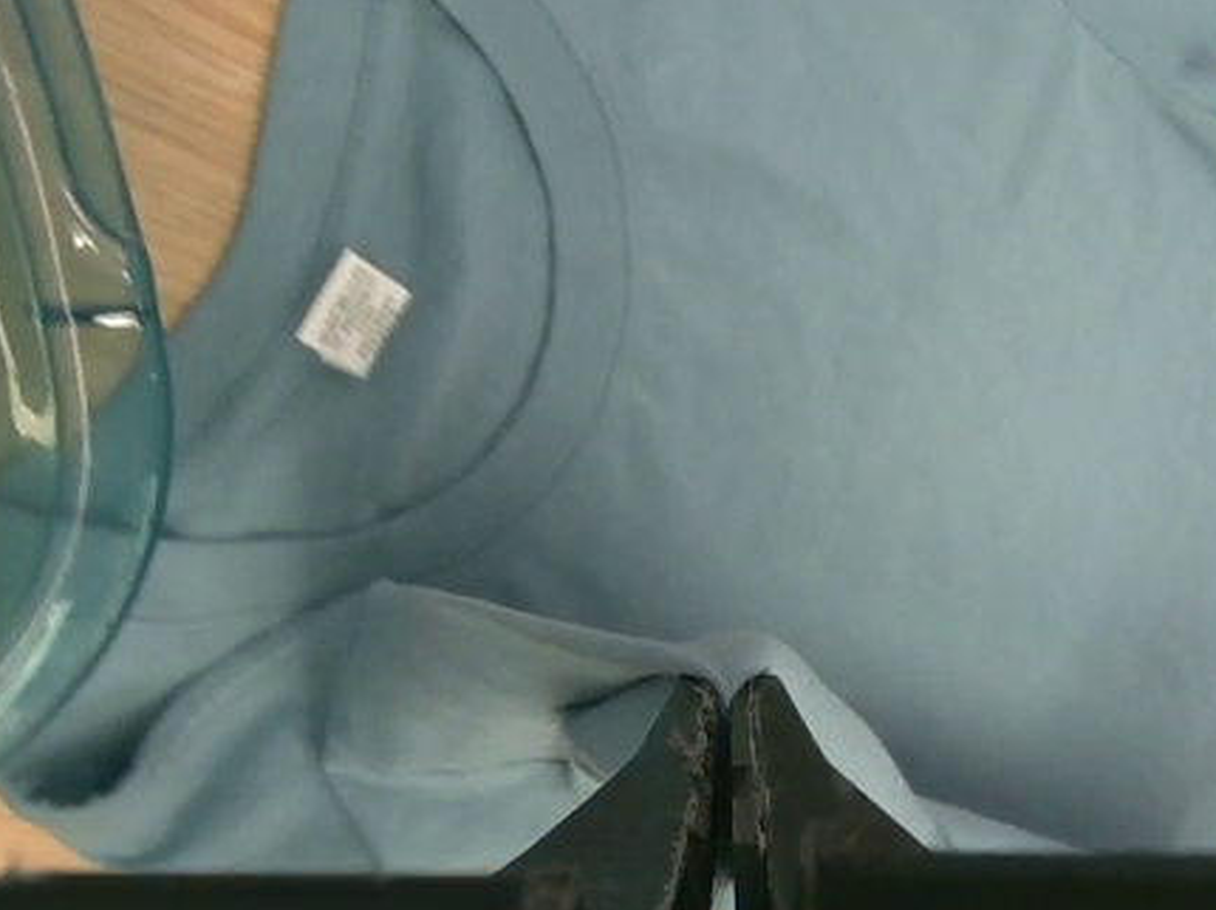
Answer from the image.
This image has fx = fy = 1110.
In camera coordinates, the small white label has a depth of 279 millimeters.
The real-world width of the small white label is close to 19 millimeters.
